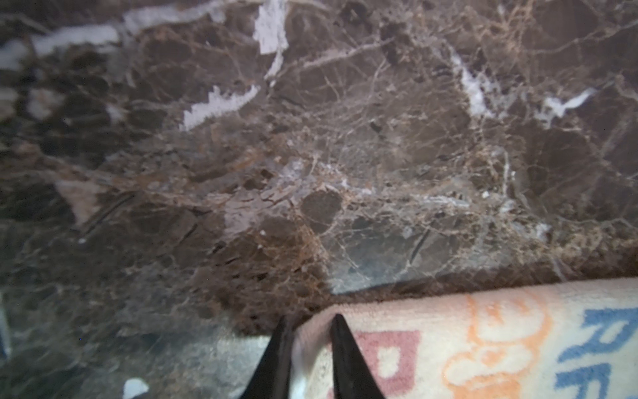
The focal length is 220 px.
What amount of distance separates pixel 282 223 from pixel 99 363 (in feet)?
0.289

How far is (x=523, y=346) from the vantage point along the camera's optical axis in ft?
0.355

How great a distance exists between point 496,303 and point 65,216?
0.178m

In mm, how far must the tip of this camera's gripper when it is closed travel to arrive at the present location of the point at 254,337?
24

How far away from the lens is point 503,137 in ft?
0.329

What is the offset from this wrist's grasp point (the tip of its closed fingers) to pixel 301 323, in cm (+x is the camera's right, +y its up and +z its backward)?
(-0.3, 0.0, -0.5)

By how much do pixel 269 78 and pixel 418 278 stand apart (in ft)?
0.338

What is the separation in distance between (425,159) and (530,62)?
0.060 metres

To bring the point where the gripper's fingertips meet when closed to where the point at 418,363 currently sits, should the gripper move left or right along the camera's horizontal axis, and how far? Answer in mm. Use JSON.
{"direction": "right", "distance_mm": 50}

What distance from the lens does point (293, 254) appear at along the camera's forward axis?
0.305 feet

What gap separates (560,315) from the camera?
0.352 feet

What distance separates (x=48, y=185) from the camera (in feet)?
0.246

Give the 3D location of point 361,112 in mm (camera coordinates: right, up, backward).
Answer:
(20, 32, -88)

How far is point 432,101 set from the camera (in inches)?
3.62

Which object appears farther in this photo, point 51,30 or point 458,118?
point 458,118

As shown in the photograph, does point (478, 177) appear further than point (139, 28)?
Yes

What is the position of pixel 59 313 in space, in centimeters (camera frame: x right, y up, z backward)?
(-9.2, -3.9, -8.2)

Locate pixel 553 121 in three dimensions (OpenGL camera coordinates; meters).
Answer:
(0.112, 0.033, -0.103)

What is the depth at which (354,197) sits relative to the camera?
0.306 ft

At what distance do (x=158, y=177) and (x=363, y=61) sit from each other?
85mm

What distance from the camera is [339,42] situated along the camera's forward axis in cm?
8.2

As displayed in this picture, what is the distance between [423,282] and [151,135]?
12.6 centimetres

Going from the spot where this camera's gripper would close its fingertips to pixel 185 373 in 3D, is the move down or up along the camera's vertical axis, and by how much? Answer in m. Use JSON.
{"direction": "down", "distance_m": 0.018}

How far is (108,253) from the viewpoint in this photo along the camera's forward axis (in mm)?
81

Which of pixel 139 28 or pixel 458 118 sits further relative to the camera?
pixel 458 118
